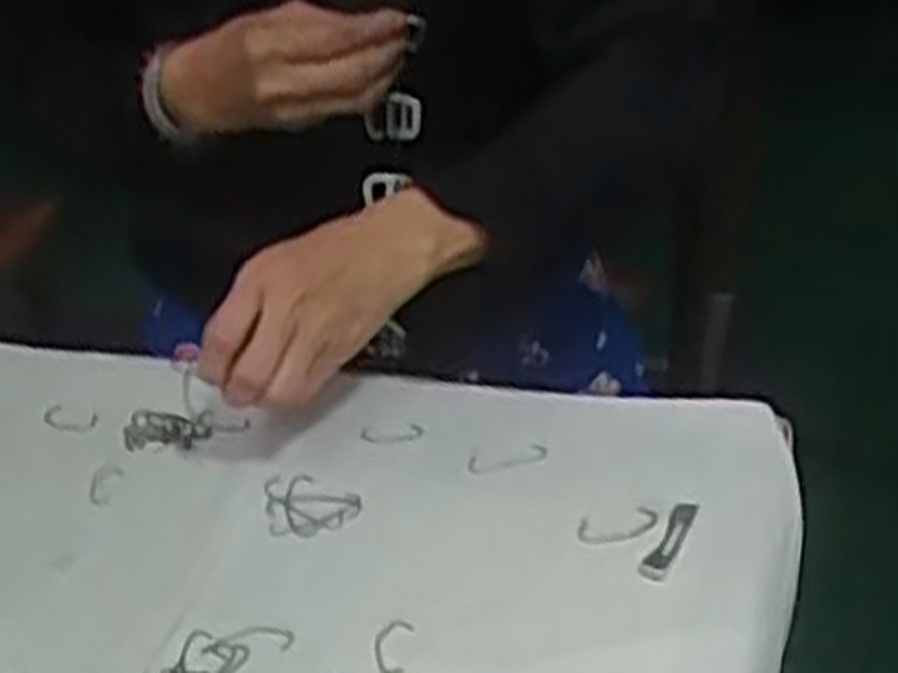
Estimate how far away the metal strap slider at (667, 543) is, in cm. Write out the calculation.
Edges: (692, 503), (648, 579)
Actual span ~ 4.2 cm
Span in pixels = sqrt((692 - 648)**2 + (579 - 503)**2) = 88 px
Focal length ~ 1370 px
Depth = focal length * actual span / span in pixels = 1370 * 4.2 / 88 = 65.4 cm
